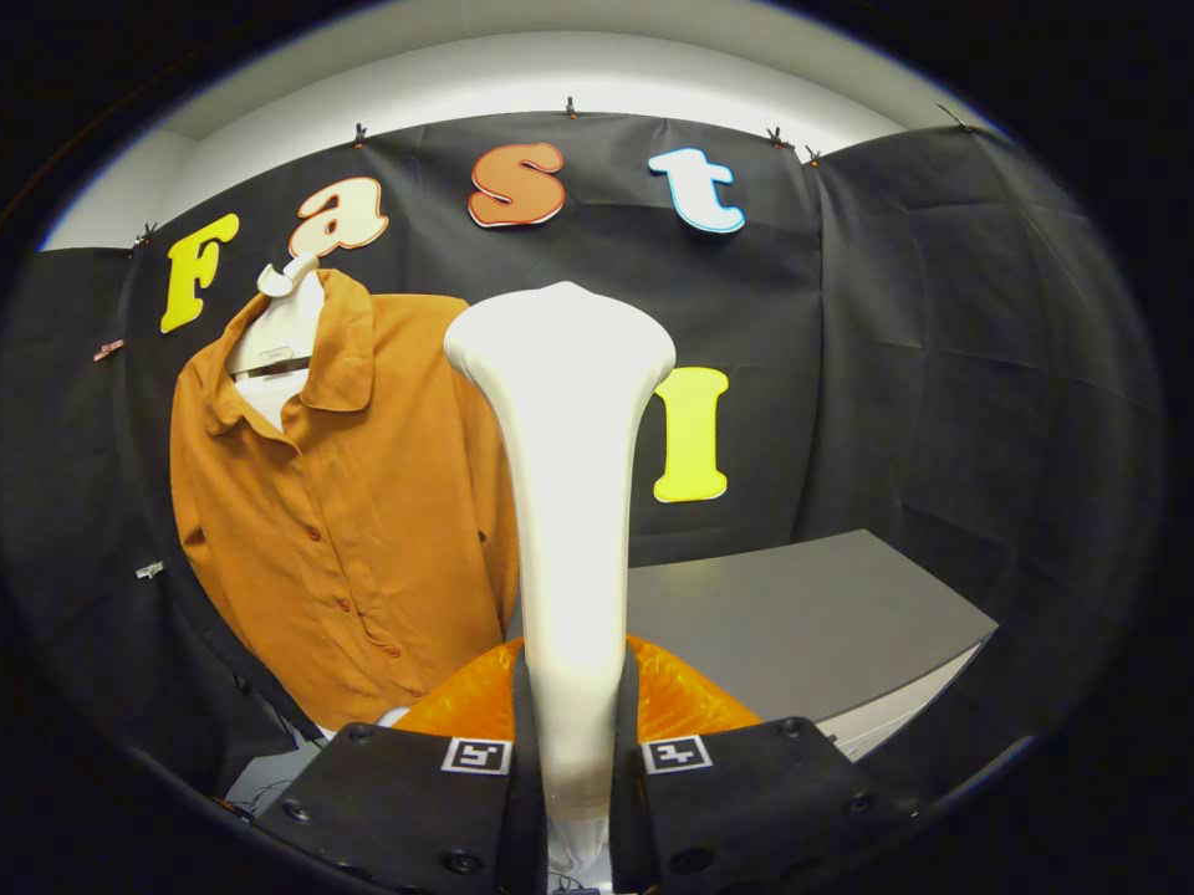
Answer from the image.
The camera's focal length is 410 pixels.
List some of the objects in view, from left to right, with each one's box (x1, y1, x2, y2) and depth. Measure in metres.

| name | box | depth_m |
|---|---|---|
| orange button-up shirt | [169, 270, 519, 730] | 0.346 |
| orange letter | [289, 177, 388, 257] | 0.577 |
| orange letter | [468, 143, 566, 227] | 0.617 |
| blue and white letter | [648, 148, 745, 234] | 0.628 |
| yellow letter | [654, 367, 729, 503] | 0.784 |

